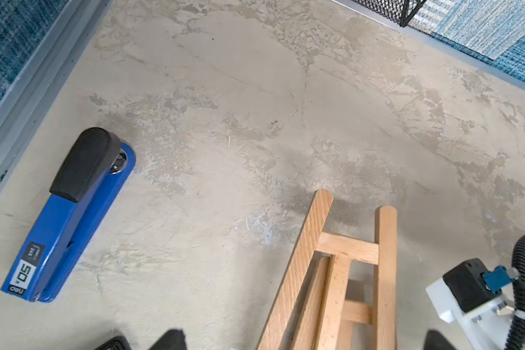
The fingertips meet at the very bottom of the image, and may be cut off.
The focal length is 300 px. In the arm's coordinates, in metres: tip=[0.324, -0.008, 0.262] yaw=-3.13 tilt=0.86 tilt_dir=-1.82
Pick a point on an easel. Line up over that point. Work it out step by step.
Easel: at (332, 314)
Going straight down, the gripper lands at: (240, 309)
Offset right in the picture ≈ 0.083 m
Offset up in the picture ≈ -0.003 m
Picture right, in the arm's axes = (cos(yaw), sin(yaw)) = (cos(-3.13), sin(-3.13)) = (-1.000, -0.012)
Picture up, in the arm's axes = (-sin(yaw), cos(yaw)) = (0.012, -1.000)
Move = offset right * picture right + offset up * picture up = 0.083 * (-1.000, -0.012) + (-0.003) * (0.012, -1.000) = (-0.083, 0.002) m
New position = tip + move = (0.324, -0.008) + (-0.083, 0.002) = (0.241, -0.006) m
Length of the move = sqrt((-0.083)^2 + 0.002^2) = 0.083 m
Lined up before the move (within 0.02 m)? 0.083 >= 0.02, so no
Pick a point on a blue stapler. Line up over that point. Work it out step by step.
Blue stapler: at (100, 160)
Going straight down, the gripper lands at: (240, 309)
Offset right in the picture ≈ -0.137 m
Offset up in the picture ≈ 0.119 m
Picture right, in the arm's axes = (cos(yaw), sin(yaw)) = (cos(-3.13), sin(-3.13)) = (-1.000, -0.012)
Picture up, in the arm's axes = (-sin(yaw), cos(yaw)) = (0.012, -1.000)
Move = offset right * picture right + offset up * picture up = -0.137 * (-1.000, -0.012) + 0.119 * (0.012, -1.000) = (0.138, -0.117) m
New position = tip + move = (0.324, -0.008) + (0.138, -0.117) = (0.462, -0.125) m
Length of the move = sqrt(0.138^2 + (-0.117)^2) = 0.181 m
Lined up before the move (within 0.02 m)? 0.181 >= 0.02, so no
